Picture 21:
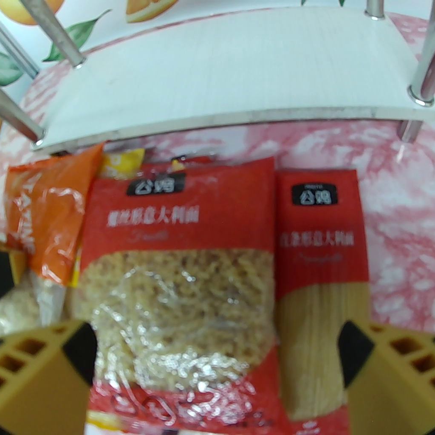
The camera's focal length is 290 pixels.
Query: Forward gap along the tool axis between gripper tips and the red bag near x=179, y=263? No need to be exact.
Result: Around 4 inches.
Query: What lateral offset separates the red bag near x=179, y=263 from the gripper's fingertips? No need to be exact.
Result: 1 inch to the left.
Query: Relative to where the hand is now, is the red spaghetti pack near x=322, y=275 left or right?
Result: Right.
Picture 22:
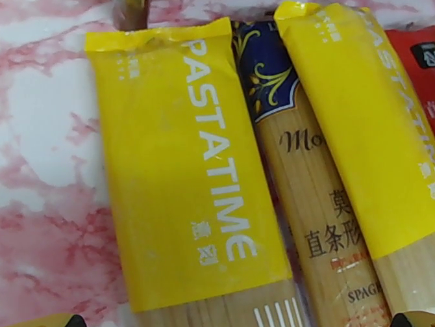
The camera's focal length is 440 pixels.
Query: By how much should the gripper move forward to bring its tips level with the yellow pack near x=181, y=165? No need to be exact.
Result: Around 5 inches.
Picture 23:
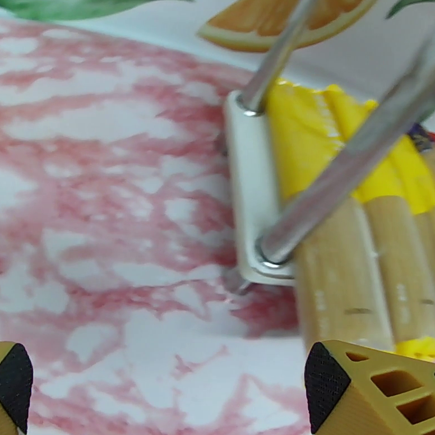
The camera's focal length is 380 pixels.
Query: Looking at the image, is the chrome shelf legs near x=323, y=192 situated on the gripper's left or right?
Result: Right.
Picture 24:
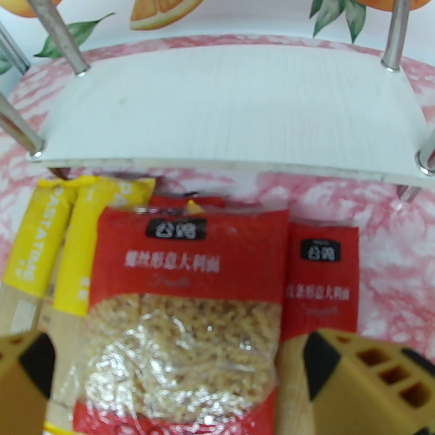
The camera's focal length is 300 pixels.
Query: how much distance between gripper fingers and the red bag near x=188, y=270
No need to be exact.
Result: Around 5 inches.
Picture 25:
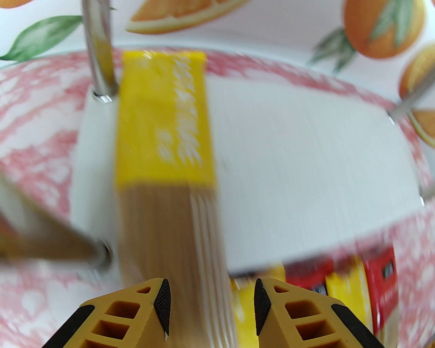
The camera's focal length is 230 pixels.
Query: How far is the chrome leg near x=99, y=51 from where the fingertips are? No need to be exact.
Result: Around 7 inches.
